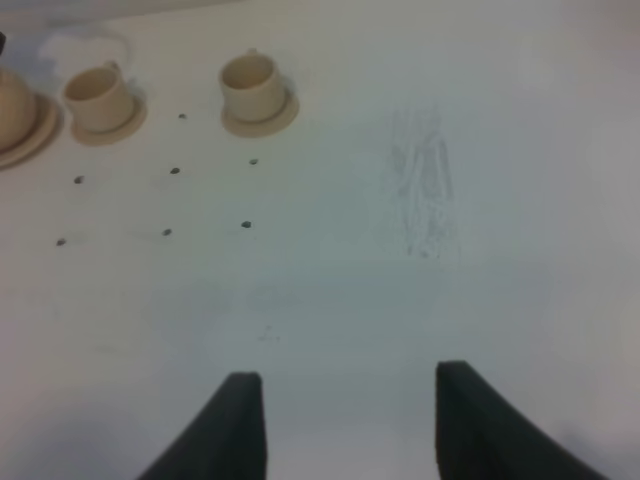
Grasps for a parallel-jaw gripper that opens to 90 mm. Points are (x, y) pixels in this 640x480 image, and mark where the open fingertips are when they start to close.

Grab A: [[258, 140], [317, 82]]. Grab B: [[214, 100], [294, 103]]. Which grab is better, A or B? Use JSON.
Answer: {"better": "B", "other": "slips"}

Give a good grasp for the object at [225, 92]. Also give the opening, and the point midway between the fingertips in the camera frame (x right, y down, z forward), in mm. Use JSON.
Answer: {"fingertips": [[213, 109], [296, 85]], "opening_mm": 78, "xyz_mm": [-61, -131, 554]}

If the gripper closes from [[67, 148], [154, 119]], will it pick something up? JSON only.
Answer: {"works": false, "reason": "slips"}

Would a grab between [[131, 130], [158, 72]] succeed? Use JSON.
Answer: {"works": false, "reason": "slips"}

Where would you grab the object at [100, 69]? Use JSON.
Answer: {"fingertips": [[65, 127], [143, 92]]}

